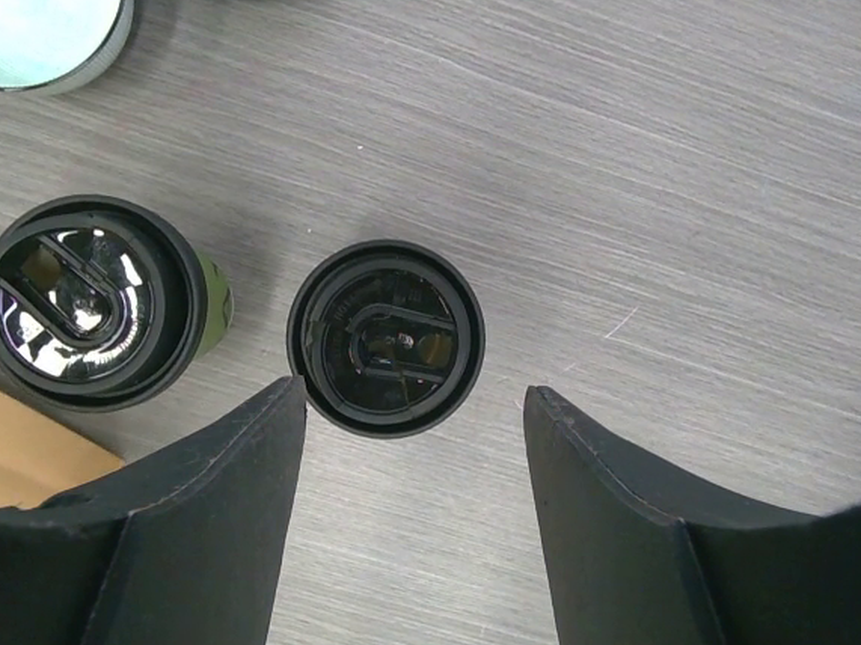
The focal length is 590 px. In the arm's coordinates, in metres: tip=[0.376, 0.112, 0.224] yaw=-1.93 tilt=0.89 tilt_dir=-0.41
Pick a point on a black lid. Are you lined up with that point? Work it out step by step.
Black lid: pixel (385, 330)
Spot straight below the gripper: (400, 371)
Offset right in the picture: about -0.007 m
Offset up in the picture: about 0.018 m
Picture right, in the arm's axes = (cos(yaw), sin(yaw)) = (cos(-1.93), sin(-1.93)) = (-0.352, -0.936)
Picture up, in the arm's axes = (-sin(yaw), cos(yaw)) = (0.936, -0.352)
Move = offset right * picture right + offset up * picture up = -0.007 * (-0.352, -0.936) + 0.018 * (0.936, -0.352) = (0.019, 0.000) m
Target = tip + move = (0.376, 0.112) + (0.019, 0.000) = (0.395, 0.112) m
Distance to move = sqrt(0.019^2 + 0.000^2) = 0.019 m
Lined up (within 0.02 m)? 0.019 < 0.02, so yes
